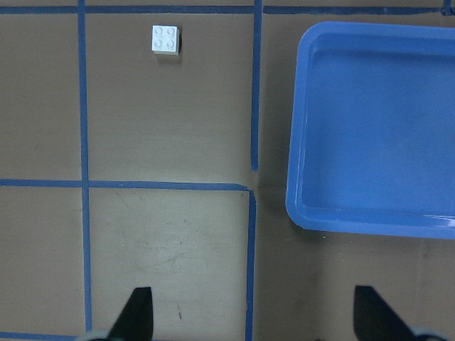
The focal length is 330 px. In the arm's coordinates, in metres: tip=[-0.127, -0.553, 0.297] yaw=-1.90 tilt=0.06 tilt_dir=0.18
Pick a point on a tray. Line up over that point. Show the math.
Tray: pixel (377, 128)
Where the gripper would land: (246, 198)
Gap right in the image ≈ 0.180 m
Gap up in the image ≈ 0.095 m
Image right, in the arm's axes = (cos(yaw), sin(yaw)) = (cos(-1.90), sin(-1.90)) = (-0.323, -0.946)
Image up, in the arm's axes = (-sin(yaw), cos(yaw)) = (0.946, -0.323)
Move = gap right × image right + gap up × image up = 0.180 × (-0.323, -0.946) + 0.095 × (0.946, -0.323) = (0.032, -0.201) m
Goal = tip + move = (-0.127, -0.553) + (0.032, -0.201) = (-0.095, -0.754) m
Distance to move = √(0.032² + (-0.201)²) = 0.204 m
Lined up before moving (within 0.02 m)? 0.204 ≥ 0.02, so no
